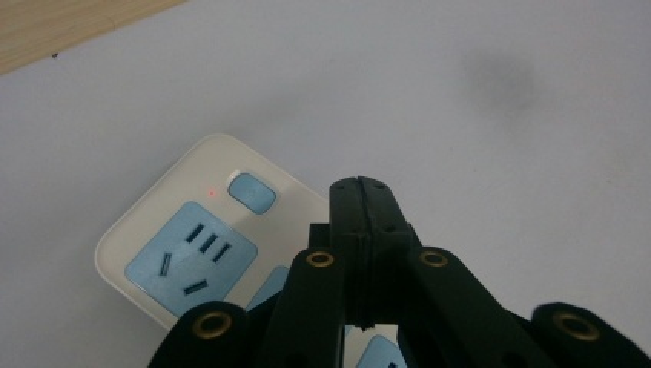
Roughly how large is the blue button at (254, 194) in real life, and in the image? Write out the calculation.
Physical size: about 1.8 cm
Edges: (234, 179), (269, 206)
Size in pixels = sqrt((269 - 234)^2 + (206 - 179)^2) = 44 px
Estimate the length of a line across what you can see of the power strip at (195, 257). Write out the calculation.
Physical size: about 6.9 cm
Edges: (149, 313), (274, 164)
Size in pixels = sqrt((274 - 149)^2 + (313 - 164)^2) = 194 px
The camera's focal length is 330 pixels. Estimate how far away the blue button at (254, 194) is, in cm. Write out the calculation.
Depth = focal length * physical size / size in pixels = 330 * 1.8 / 44 = 13.5 cm
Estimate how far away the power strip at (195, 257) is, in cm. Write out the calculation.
Depth = focal length * physical size / size in pixels = 330 * 6.9 / 194 = 11.7 cm
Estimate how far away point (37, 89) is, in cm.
16.6
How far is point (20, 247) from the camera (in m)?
0.14
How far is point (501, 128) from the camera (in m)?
0.20
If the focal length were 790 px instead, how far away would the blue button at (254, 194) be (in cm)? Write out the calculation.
Depth = focal length * physical size / size in pixels = 790 * 1.8 / 44 = 32.3 cm
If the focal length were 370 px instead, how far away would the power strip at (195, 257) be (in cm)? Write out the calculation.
Depth = focal length * physical size / size in pixels = 370 * 6.9 / 194 = 13.2 cm
